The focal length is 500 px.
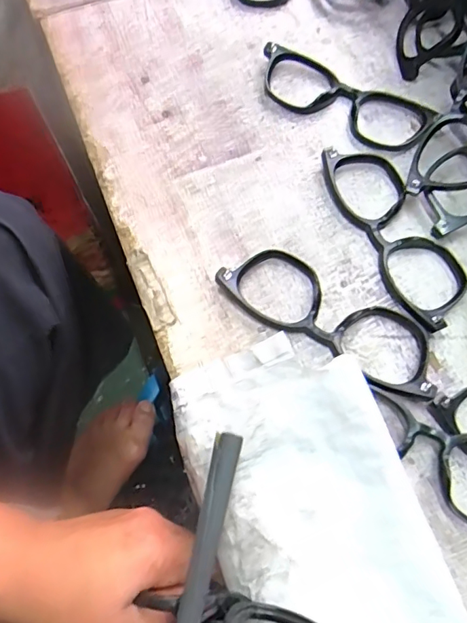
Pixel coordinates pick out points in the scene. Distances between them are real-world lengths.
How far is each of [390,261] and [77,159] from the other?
572mm

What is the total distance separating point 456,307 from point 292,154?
152 millimetres

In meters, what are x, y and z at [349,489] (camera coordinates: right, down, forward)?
(0.061, 0.093, 0.261)

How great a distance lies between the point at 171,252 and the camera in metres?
0.327

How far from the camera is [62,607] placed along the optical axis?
240 millimetres

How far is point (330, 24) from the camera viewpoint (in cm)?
40.4

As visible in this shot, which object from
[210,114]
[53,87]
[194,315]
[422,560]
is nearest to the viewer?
[422,560]

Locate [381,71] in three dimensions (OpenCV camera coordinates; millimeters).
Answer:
(114, -185, 384)

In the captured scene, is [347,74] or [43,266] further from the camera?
[347,74]

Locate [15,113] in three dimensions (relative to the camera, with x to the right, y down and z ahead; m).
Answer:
(-0.283, -0.257, 0.648)

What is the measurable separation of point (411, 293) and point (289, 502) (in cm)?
14.8

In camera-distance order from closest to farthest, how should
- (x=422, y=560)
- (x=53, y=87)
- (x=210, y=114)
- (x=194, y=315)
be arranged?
1. (x=422, y=560)
2. (x=194, y=315)
3. (x=210, y=114)
4. (x=53, y=87)

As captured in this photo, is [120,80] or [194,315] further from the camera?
[120,80]

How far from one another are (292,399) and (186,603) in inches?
4.40

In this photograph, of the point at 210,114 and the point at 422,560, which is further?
the point at 210,114

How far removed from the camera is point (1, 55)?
57.8 cm

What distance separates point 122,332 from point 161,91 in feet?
0.674

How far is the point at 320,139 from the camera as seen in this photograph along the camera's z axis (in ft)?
1.173

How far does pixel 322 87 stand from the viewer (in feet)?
1.224

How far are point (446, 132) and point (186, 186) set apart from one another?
19.3cm

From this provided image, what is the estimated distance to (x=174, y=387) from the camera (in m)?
0.292

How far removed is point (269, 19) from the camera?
0.402 meters

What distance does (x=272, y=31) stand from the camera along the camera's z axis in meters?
0.397
